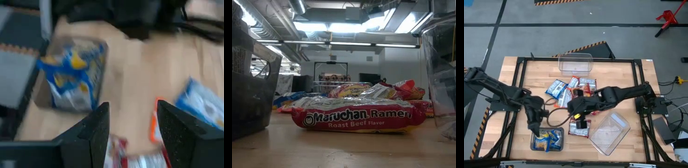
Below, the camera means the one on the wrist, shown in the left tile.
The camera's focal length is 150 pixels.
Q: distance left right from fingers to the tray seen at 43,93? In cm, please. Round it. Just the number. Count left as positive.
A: +21
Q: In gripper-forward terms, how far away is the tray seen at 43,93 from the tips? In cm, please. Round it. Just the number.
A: 28
